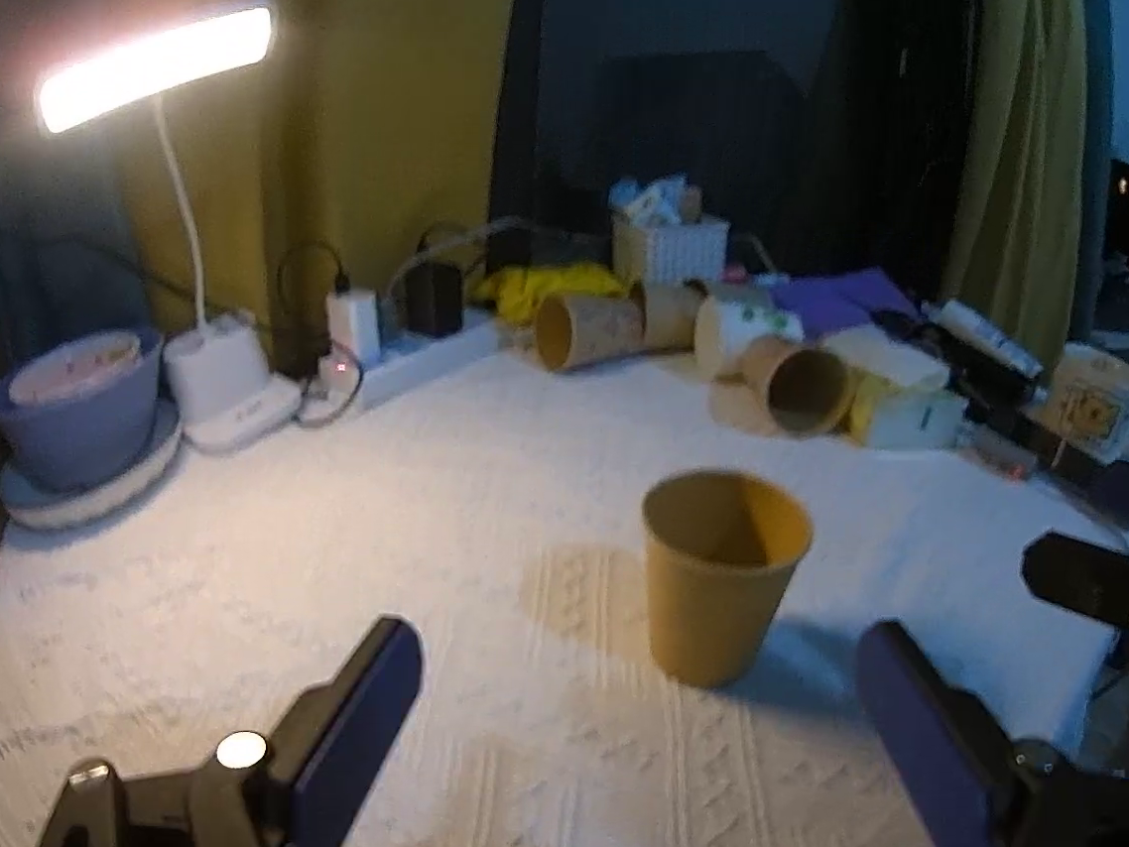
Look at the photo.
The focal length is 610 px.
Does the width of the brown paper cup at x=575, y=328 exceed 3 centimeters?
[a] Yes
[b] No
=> a
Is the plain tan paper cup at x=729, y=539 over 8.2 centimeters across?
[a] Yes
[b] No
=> b
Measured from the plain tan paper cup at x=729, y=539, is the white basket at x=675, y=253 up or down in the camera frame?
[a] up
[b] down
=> a
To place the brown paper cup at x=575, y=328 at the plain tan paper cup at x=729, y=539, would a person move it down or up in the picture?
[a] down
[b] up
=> a
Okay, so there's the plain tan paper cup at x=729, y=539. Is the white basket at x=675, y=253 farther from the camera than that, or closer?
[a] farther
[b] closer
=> a
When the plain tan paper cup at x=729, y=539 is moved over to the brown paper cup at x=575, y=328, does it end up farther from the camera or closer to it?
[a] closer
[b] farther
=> b
